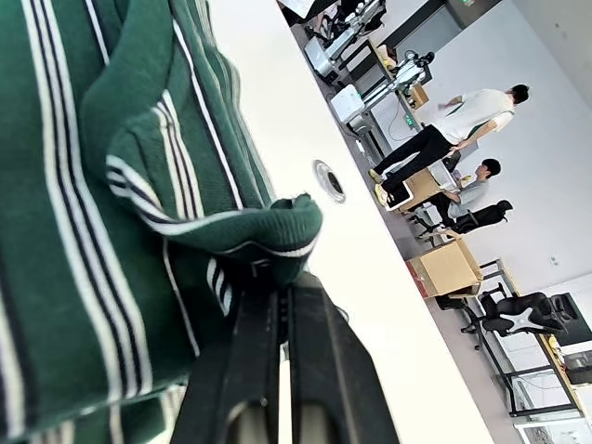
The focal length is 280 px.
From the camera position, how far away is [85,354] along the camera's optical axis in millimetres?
73

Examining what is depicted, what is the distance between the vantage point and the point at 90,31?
0.446 feet

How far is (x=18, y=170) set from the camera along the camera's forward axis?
0.091 metres

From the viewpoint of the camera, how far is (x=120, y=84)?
0.112 meters

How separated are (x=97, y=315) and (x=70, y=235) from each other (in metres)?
0.027

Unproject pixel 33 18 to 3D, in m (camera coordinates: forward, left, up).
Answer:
(0.122, 0.112, 0.088)

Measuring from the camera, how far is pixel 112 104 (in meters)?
0.106

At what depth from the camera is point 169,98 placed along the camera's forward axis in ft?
0.417

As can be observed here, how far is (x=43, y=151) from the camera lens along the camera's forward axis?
0.315 feet

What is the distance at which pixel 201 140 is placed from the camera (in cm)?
12.6

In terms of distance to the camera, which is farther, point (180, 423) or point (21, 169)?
point (21, 169)

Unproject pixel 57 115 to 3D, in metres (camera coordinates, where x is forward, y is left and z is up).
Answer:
(0.105, 0.088, 0.039)

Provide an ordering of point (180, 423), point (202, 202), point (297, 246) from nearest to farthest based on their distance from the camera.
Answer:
1. point (180, 423)
2. point (297, 246)
3. point (202, 202)

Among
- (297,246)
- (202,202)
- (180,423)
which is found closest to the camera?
(180,423)

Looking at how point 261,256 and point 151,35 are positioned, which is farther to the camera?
point 151,35

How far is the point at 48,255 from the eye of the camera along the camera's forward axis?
3.23 inches

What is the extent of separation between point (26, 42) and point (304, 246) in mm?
143

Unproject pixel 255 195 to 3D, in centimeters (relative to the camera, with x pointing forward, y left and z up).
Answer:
(12.7, 1.8, 1.2)

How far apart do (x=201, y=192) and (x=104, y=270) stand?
4.3 cm

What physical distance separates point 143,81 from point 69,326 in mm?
98

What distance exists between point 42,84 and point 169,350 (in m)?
0.111

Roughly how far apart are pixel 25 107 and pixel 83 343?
8.8cm

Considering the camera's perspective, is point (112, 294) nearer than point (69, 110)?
Yes
